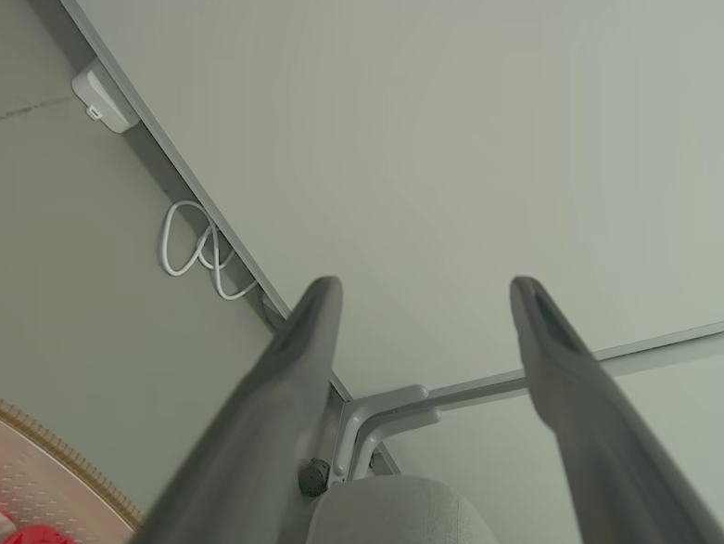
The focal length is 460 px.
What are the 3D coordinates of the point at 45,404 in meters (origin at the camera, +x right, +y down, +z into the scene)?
(-0.341, 0.144, 0.550)

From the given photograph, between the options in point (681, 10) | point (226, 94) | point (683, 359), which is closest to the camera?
point (681, 10)

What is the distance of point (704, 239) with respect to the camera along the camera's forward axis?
2.076 feet

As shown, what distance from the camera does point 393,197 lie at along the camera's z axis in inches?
27.75

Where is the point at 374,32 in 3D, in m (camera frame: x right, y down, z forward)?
(0.016, -0.310, 0.578)

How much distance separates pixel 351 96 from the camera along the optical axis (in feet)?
2.070

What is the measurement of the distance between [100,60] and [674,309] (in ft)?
3.261

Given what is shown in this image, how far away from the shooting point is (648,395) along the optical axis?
0.829m

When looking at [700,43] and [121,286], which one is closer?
[700,43]

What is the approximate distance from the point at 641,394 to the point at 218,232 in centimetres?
87.7

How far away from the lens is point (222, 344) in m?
0.814

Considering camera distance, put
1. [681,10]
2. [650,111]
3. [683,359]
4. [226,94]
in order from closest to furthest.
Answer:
[681,10] < [650,111] < [226,94] < [683,359]

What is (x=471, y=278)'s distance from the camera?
2.491 ft

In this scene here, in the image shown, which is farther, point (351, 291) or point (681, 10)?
point (351, 291)

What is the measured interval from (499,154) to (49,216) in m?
0.590

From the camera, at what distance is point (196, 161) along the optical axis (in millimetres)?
736

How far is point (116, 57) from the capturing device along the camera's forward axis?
0.669m

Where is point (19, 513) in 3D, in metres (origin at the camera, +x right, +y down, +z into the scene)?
(-0.289, 0.206, 0.428)

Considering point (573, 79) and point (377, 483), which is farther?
point (377, 483)

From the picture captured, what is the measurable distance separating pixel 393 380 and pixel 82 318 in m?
0.542

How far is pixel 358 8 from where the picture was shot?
0.567 m

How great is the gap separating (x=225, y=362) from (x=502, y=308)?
19.00 inches

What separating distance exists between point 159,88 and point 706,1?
736 mm
